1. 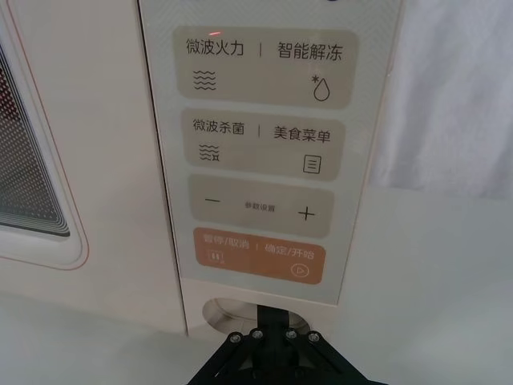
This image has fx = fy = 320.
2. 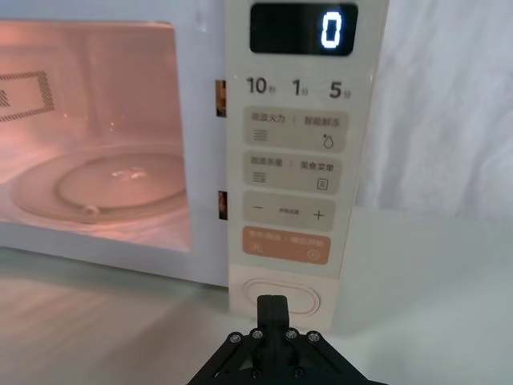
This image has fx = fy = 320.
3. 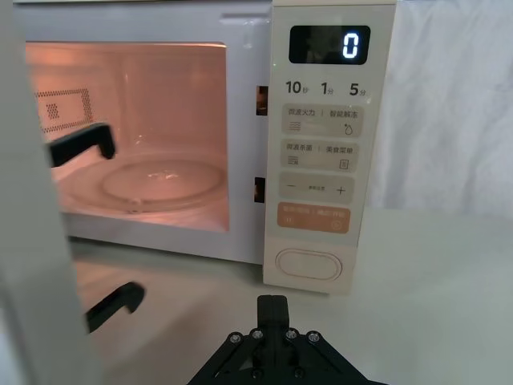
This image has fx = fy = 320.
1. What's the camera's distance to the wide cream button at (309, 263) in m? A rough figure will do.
0.28 meters
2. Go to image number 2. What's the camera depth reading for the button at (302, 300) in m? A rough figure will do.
0.23 meters
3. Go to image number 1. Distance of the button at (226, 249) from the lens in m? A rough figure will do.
0.14 meters
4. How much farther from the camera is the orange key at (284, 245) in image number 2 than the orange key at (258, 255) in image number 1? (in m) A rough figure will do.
0.07 meters
